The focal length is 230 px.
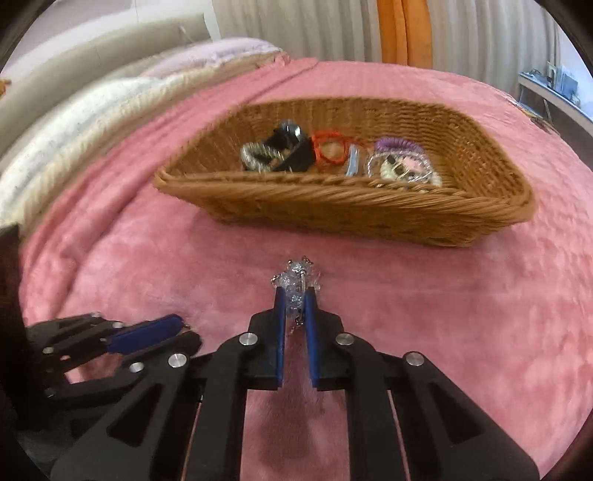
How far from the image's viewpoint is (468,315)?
0.344ft

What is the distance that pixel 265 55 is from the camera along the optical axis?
875 millimetres

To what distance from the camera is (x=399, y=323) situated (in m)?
0.114

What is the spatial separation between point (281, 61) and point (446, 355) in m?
1.307

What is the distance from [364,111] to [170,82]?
59.3 centimetres

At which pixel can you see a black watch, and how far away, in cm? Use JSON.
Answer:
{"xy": [291, 148], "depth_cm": 18.1}

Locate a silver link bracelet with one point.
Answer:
(256, 157)

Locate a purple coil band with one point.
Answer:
[397, 143]

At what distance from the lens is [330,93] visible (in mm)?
443

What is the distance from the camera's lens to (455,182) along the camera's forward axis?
173 millimetres

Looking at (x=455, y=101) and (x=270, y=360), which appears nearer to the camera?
(x=270, y=360)

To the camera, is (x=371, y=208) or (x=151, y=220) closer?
(x=371, y=208)

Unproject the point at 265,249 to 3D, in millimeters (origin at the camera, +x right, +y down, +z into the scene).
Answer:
(-22, 6, 168)

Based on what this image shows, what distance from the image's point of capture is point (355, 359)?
68 mm

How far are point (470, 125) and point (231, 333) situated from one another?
27.6cm

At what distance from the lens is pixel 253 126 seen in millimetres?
264

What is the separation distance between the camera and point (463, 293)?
4.53 inches

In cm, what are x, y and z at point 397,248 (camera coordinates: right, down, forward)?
(7.1, 0.5, 14.8)

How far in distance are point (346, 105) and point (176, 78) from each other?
588mm

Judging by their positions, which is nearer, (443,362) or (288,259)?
(443,362)

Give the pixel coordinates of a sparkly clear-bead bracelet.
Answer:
(297, 278)

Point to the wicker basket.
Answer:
(334, 207)
